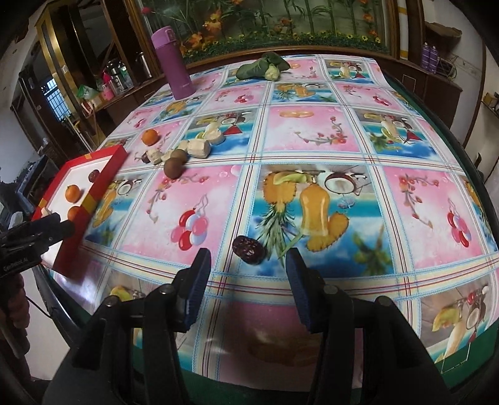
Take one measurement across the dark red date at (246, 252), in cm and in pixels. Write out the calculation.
True span ≈ 1.9 cm
Edges: (241, 259), (257, 240)
Span in pixels = √((257 - 241)² + (259 - 240)²) = 25 px
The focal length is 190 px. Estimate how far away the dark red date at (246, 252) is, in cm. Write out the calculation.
Distance = focal length × true span / span in pixels = 190 × 1.9 / 25 = 14.4 cm
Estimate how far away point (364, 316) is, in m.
0.061
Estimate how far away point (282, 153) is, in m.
0.222
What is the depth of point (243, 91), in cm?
38.9
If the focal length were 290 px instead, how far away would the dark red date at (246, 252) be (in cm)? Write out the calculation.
Distance = focal length × true span / span in pixels = 290 × 1.9 / 25 = 22.0 cm
